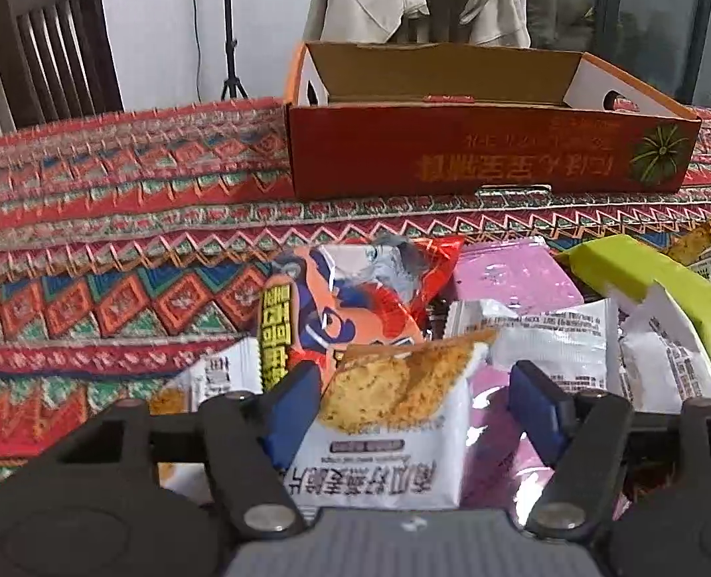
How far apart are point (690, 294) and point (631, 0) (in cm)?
223.2

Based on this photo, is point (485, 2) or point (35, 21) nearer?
point (35, 21)

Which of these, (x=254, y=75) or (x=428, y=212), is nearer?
(x=428, y=212)

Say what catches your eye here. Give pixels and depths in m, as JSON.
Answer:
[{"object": "box", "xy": [488, 155], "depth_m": 0.323}]

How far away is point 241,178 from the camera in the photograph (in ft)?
1.224

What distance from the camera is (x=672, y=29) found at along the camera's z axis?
1762 mm

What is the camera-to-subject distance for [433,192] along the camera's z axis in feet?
1.115

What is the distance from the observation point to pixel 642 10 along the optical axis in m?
1.713

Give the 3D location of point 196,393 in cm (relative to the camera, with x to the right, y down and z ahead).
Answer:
(-5.6, 3.7, 16.6)

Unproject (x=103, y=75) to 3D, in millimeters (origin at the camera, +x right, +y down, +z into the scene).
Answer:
(-545, -431, 880)

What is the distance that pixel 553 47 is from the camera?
1.832 metres

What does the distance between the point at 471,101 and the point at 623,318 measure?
1.172ft

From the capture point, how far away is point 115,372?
0.218 metres

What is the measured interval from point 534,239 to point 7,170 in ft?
1.642

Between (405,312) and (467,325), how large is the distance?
0.027 m

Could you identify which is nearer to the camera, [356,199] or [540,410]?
[540,410]

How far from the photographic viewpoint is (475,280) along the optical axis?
0.778 ft

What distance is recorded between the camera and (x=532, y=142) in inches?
12.53
